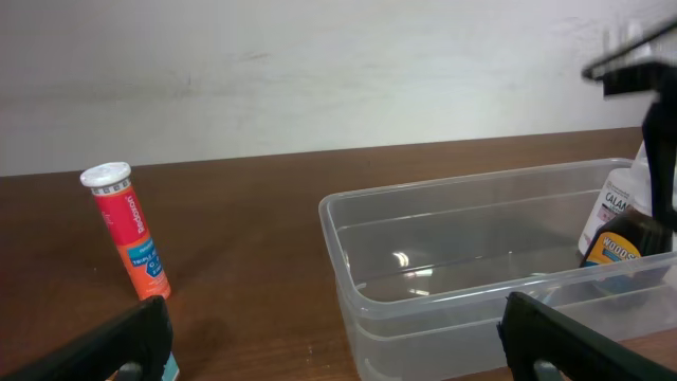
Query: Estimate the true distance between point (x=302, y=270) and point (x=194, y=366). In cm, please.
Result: 13.1 cm
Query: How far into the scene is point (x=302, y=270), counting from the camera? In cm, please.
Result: 36.1 cm
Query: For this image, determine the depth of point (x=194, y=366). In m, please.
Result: 0.268 m
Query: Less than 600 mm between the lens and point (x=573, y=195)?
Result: yes
